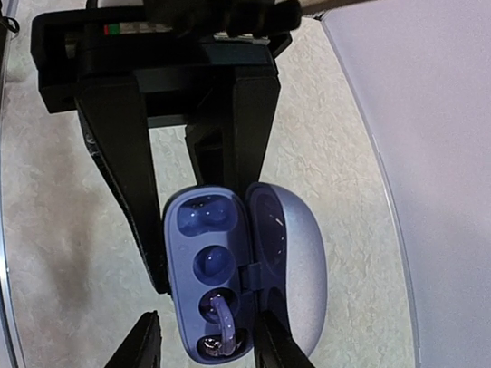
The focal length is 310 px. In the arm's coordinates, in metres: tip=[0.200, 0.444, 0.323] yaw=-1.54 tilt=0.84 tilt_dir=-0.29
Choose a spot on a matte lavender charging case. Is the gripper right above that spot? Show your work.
Matte lavender charging case: pixel (226, 245)
Going straight down, the gripper lands at: (206, 326)
Gap right in the image ~ 0.004 m
Gap up in the image ~ 0.027 m
Image right, in the arm's axes = (cos(yaw), sin(yaw)) = (cos(-1.54), sin(-1.54)) = (0.031, -1.000)
Image up, in the arm's axes = (-sin(yaw), cos(yaw)) = (1.000, 0.031)
Move = gap right * image right + gap up * image up = 0.004 * (0.031, -1.000) + 0.027 * (1.000, 0.031) = (0.027, -0.003) m
New position = tip + move = (0.200, 0.444) + (0.027, -0.003) = (0.227, 0.441) m
Length of the move = sqrt(0.027**2 + (-0.003)**2) = 0.027 m
Lined up (within 0.02 m)? 0.027 >= 0.02, so no
